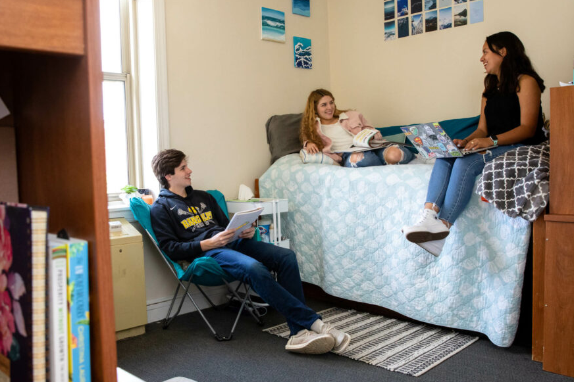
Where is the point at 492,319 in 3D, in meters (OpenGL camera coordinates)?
(1.07, -0.67, -2.67)

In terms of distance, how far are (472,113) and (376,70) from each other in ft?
3.15

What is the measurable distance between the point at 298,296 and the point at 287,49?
7.19 feet

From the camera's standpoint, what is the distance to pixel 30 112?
28.3 inches

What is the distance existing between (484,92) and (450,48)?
871 millimetres

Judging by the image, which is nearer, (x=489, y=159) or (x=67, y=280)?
(x=67, y=280)

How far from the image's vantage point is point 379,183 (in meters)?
3.15

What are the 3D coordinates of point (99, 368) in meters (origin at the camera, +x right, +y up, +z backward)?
(-0.22, -0.21, -0.60)

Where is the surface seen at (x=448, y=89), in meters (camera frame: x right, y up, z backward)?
(1.24, 0.78, -3.91)

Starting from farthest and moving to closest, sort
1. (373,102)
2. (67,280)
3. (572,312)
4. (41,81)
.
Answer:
(373,102) → (572,312) → (41,81) → (67,280)

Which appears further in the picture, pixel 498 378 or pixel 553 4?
pixel 553 4

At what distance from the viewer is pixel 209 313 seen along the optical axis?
3542 millimetres

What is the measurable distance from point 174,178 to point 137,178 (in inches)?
21.6

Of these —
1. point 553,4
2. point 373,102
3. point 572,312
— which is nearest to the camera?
point 572,312

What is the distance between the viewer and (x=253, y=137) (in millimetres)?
4003

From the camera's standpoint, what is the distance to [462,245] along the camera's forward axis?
2.76m

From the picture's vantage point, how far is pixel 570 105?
89.7 inches

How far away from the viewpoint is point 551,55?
338 cm

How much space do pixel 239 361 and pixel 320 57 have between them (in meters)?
2.90

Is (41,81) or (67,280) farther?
(41,81)

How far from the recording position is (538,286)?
2442 mm

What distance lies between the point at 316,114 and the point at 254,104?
1.63 ft

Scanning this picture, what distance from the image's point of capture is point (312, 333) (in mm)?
2680
